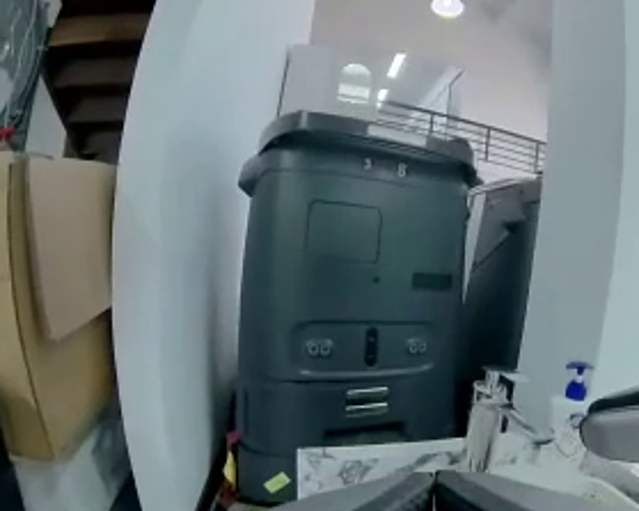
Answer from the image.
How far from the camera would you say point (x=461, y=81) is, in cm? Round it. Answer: 477 centimeters or so.
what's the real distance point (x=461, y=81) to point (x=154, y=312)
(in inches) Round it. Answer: About 217 inches apart.
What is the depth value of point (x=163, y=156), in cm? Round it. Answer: 64 centimeters.
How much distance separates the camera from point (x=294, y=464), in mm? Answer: Maybe 738 millimeters.
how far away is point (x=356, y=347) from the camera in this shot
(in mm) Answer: The depth is 747 millimeters.
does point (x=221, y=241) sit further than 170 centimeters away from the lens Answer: no
